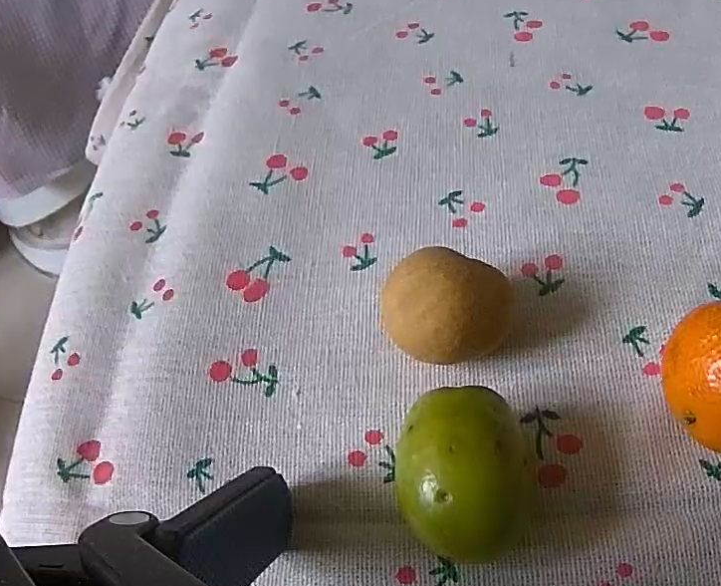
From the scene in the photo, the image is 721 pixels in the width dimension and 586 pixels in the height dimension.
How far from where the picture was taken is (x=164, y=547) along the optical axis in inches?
4.11

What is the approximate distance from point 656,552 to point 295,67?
0.636 feet

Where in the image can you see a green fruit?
(464, 474)

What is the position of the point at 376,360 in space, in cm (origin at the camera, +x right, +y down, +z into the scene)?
(0.4, 1.6, 17.7)

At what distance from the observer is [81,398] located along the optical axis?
0.616ft

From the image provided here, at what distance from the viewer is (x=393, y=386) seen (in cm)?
17.2

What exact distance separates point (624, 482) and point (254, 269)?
0.110m

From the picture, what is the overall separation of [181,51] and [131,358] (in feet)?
0.456

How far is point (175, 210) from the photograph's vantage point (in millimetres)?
221

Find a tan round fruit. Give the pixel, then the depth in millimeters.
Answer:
[445, 304], 157 millimeters

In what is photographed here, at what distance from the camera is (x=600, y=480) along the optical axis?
147 mm

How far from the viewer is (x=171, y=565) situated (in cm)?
8.9

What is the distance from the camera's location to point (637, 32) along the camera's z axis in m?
0.232

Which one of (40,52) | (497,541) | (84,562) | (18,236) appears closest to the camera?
(84,562)

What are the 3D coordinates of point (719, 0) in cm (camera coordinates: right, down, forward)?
(12.7, -10.9, 23.4)

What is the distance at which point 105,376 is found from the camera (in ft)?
0.625

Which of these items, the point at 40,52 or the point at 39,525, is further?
the point at 40,52

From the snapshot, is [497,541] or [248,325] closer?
[497,541]

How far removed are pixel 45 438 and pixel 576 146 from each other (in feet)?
0.550
